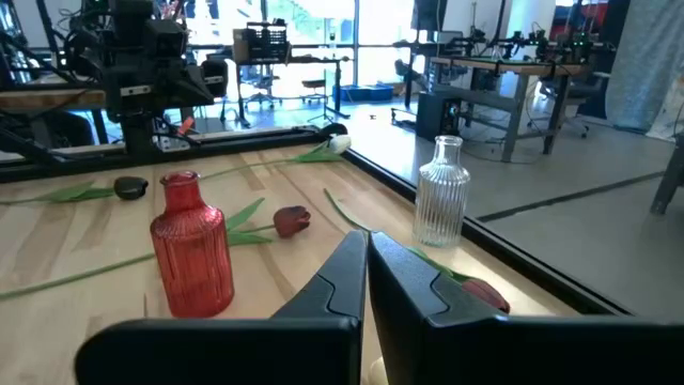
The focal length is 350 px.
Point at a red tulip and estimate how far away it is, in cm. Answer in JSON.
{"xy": [291, 217], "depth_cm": 41.7}
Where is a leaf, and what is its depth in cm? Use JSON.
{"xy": [241, 217], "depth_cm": 43.9}
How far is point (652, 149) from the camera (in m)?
3.571
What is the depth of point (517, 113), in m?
3.035
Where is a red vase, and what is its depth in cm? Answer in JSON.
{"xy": [188, 229], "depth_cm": 27.5}
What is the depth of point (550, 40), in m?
3.227
